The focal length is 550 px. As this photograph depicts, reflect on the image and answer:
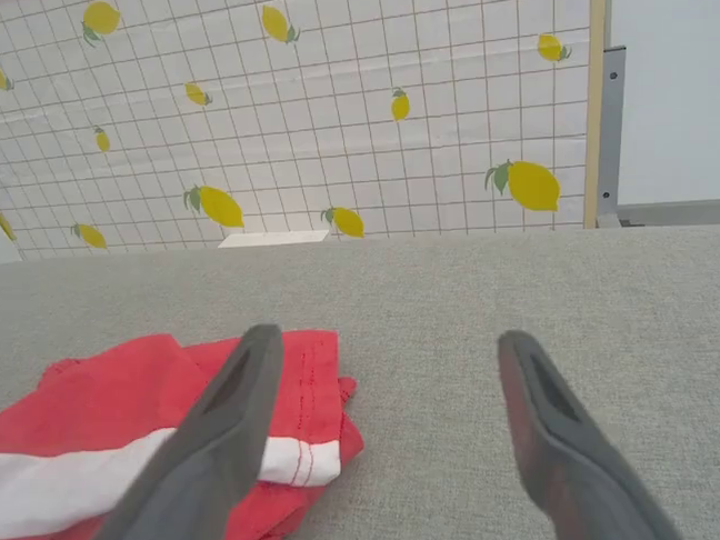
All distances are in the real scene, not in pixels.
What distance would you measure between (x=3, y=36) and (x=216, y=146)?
1.466 feet

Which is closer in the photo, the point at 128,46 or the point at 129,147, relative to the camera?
the point at 128,46

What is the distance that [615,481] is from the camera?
0.234 ft

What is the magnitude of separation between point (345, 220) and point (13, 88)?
703mm

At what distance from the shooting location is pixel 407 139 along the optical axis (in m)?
0.933

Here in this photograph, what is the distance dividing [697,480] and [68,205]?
4.209 ft

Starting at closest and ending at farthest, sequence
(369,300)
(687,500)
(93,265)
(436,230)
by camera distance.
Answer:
(687,500) < (369,300) < (93,265) < (436,230)

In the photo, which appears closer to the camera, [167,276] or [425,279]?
[425,279]

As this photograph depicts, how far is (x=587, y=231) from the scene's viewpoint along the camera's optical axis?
0.420 metres

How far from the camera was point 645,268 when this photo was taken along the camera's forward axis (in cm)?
35.1

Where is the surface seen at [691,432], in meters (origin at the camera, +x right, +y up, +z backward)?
(0.142, -0.070, -0.228)

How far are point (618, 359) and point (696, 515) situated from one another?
9.1cm

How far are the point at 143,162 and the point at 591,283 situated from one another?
38.33 inches

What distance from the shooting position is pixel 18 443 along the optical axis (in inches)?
9.41

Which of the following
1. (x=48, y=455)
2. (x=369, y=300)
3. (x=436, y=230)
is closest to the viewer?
(x=48, y=455)

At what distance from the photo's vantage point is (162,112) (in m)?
1.031

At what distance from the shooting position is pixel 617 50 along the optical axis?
84.9 centimetres

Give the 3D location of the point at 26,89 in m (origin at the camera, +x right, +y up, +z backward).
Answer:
(-0.650, 0.352, -1.079)

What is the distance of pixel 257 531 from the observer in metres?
0.198

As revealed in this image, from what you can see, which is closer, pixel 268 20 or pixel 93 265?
pixel 93 265

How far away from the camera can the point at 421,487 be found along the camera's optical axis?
23.0cm

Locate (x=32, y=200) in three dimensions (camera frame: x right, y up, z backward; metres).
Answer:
(-0.728, 0.154, -1.229)

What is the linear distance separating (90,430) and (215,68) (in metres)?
0.846
